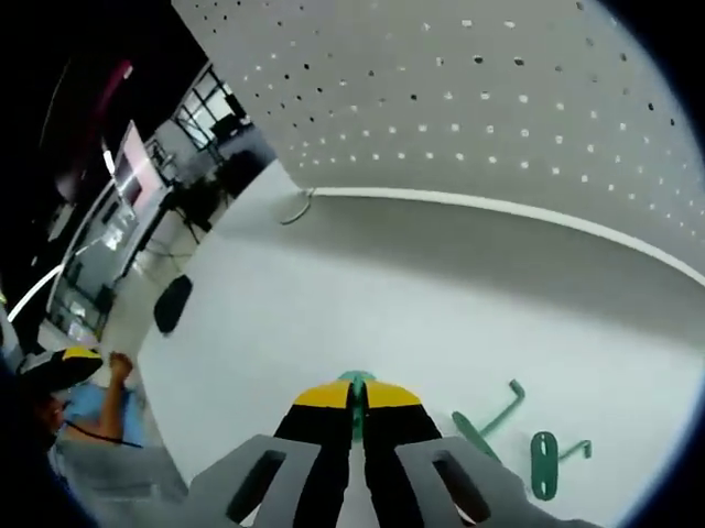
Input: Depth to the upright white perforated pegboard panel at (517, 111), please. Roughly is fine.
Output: Roughly 10 cm from the viewpoint.
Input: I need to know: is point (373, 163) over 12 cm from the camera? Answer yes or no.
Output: Yes.
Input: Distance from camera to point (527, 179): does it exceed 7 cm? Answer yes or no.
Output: Yes.
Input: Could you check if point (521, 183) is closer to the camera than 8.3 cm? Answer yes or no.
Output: No.
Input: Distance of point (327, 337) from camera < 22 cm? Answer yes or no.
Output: Yes.
